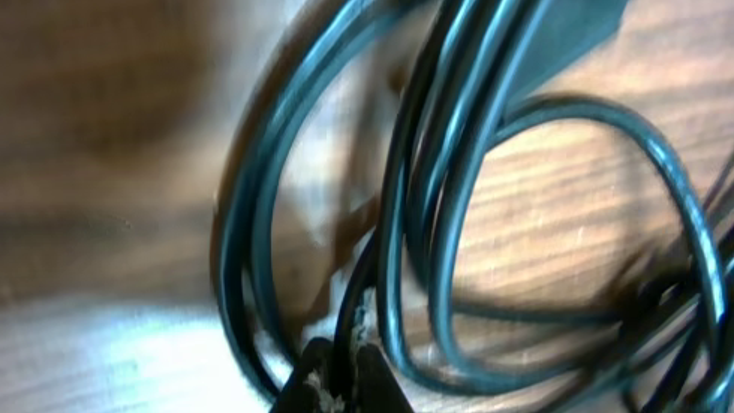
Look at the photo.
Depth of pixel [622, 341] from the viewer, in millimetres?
152mm
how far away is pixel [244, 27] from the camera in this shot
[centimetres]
7.1cm
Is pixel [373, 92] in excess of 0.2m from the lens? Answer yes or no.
no
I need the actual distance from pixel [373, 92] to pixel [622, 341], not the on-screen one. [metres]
0.118m
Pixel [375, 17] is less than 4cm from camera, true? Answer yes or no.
no
